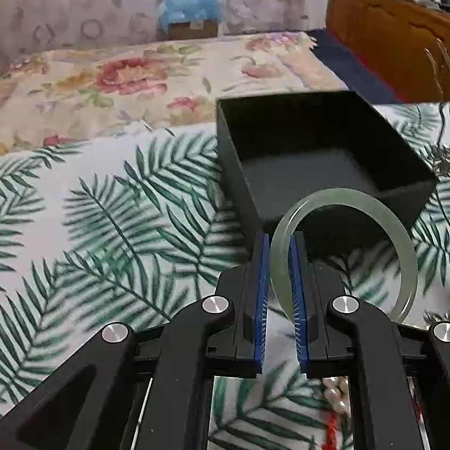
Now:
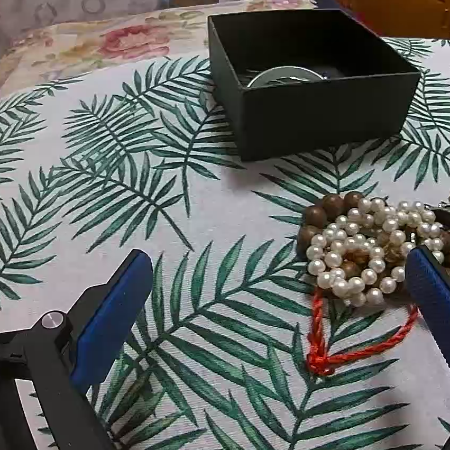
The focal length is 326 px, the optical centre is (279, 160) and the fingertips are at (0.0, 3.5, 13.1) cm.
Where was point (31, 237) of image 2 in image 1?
[43, 341]
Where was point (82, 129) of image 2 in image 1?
[84, 218]
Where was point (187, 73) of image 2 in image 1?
[193, 155]
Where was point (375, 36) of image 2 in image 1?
[392, 128]
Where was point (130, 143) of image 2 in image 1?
[137, 242]
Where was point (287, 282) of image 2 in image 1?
[303, 400]
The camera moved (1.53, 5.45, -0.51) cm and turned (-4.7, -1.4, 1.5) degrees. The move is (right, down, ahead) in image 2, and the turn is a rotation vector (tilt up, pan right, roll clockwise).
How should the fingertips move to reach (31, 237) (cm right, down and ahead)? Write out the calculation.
Same point in image 1: (43, 341)
Lens distortion: too large to triangulate
Depth by eye: about 15.2 cm
Right of the camera: about -15.1 cm
Down from the camera: about 4.7 cm
From the fingertips = (right, down, depth) - fingertips = (-15.1, 4.7, 15.2) - (0.0, 3.5, 13.1) = (-15.1, 1.2, 2.1) cm
Between the fingers? no
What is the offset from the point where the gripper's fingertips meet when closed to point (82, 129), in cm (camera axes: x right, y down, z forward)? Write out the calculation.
Same point in image 1: (84, 218)
Lens distortion: too large to triangulate
Depth by eye: about 22.3 cm
Right of the camera: about -15.6 cm
Down from the camera: about -2.5 cm
From the fingertips = (right, down, depth) - fingertips = (-15.6, -2.5, 22.3) - (0.0, 3.5, 13.1) = (-15.6, -6.0, 9.2) cm
Between the fingers? no
